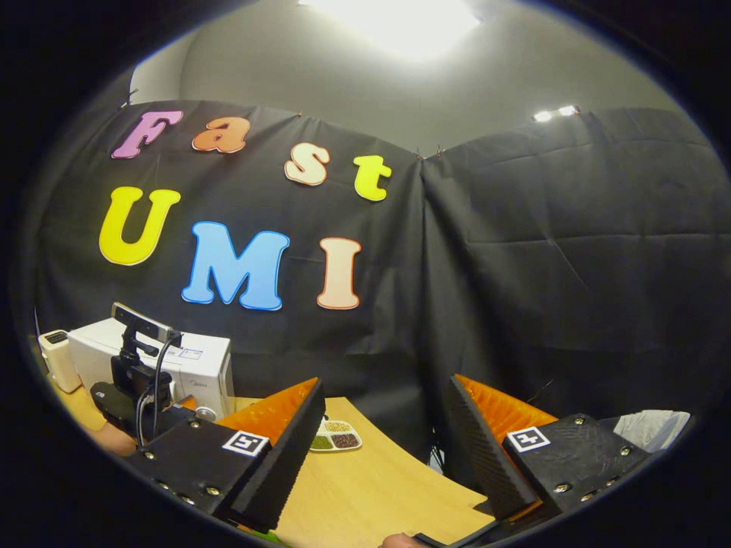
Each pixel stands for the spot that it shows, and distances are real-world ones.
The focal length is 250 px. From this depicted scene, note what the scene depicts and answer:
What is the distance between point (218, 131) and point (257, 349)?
1003 mm

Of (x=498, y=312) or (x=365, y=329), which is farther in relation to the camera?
(x=365, y=329)

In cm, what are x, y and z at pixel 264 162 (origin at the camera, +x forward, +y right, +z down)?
(82.7, -41.3, -50.6)

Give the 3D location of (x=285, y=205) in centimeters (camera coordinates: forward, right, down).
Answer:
(86.7, -30.8, -29.5)

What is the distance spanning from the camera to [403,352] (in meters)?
0.99

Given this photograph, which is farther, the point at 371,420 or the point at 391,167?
the point at 391,167

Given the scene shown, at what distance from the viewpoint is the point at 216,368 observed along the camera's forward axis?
405mm

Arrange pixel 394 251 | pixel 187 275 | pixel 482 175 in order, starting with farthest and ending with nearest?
1. pixel 394 251
2. pixel 482 175
3. pixel 187 275

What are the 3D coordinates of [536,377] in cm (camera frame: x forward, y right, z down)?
(55.3, 52.2, 36.3)

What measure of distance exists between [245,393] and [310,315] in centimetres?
41.9

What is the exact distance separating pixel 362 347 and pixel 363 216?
2.055 feet

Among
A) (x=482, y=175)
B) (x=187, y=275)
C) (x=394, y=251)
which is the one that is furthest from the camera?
(x=394, y=251)

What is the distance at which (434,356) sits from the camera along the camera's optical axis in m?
0.88

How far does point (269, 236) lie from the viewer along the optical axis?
82.5 cm

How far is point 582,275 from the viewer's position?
47.9 centimetres

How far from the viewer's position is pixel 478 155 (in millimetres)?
849

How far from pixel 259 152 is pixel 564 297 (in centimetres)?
122.5

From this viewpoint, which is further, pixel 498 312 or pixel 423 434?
pixel 423 434

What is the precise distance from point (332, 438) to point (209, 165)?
109.3 centimetres

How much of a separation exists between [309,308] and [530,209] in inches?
34.18

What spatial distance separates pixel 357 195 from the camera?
3.372ft

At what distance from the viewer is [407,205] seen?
1.12 metres

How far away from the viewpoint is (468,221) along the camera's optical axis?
0.86 m
